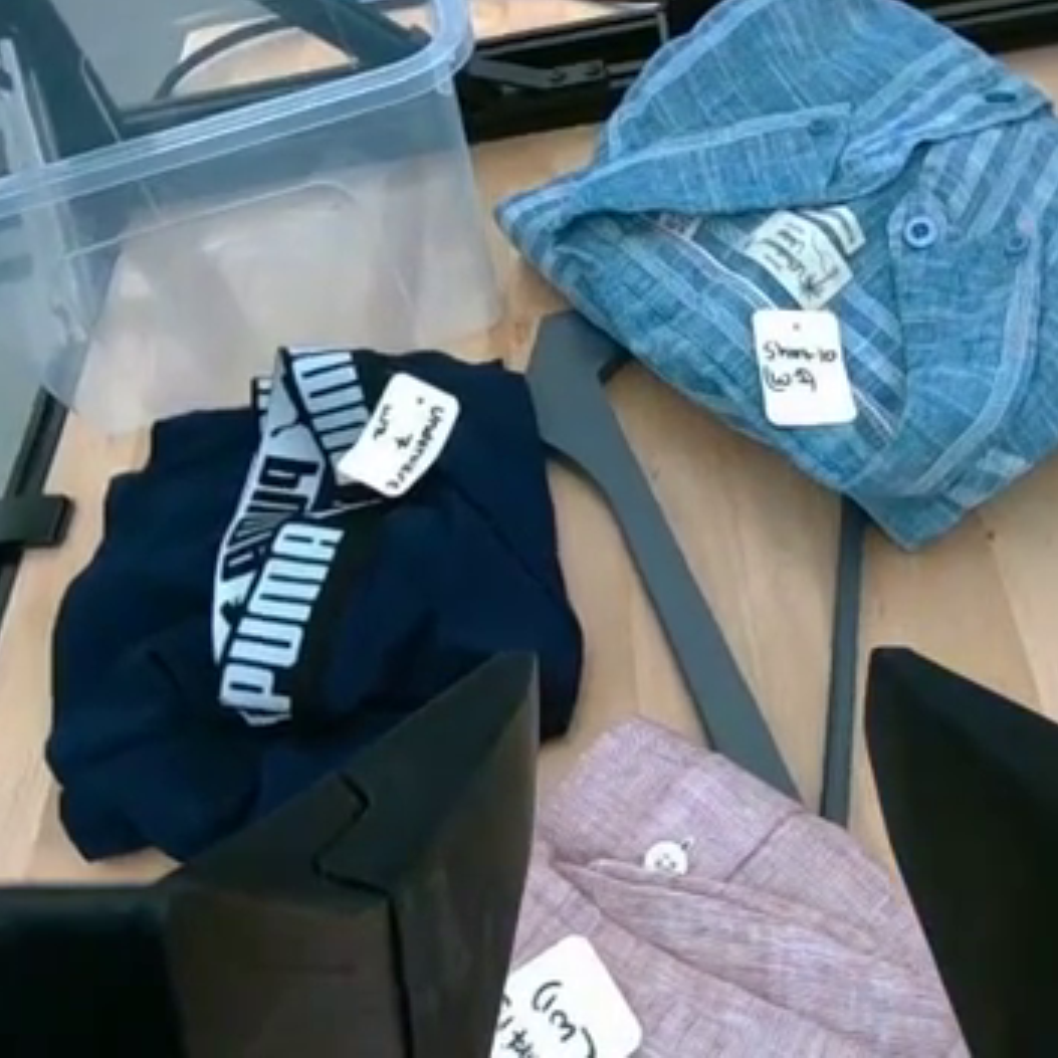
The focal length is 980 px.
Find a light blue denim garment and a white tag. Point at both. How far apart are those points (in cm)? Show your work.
Light blue denim garment: pixel (1026, 287), depth ≈ 36.4 cm
White tag: pixel (797, 336), depth ≈ 37.7 cm
Difference across the image ≈ 8.5 cm
Depth difference = 37.7 − 36.4 = 1.3 cm
Distance = √(difference across the image² + depth difference²) = √(8.5² + 1.3²) = 8.6 cm
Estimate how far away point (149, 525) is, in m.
0.419
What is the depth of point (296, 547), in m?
0.371
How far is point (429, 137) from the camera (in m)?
0.378
